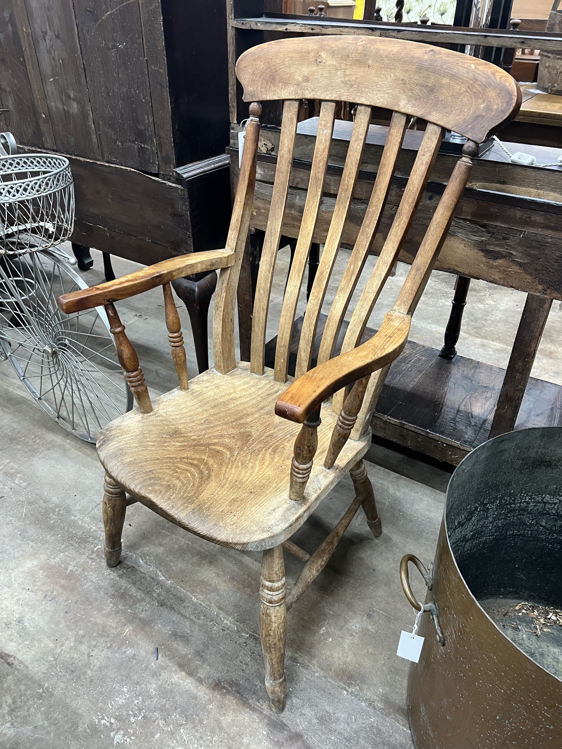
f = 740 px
Report the depth value at the chair back slat at (393,242). Report lengths in cm. Just the number.
=> 124
Give me the range from the camera to the wooden armrest at (145,279). Report lengths in cm. Just the number.
=> 128
Can you measure the chair back slat at (393,242) to the wooden armrest at (145,279) in cm? Just the number.
=> 43
Which sits closer to the camera, point (434,59) or point (214,566), in this frame?
=> point (434,59)
Given 70 cm, is point (162,589) nearer the camera than that?
=> No
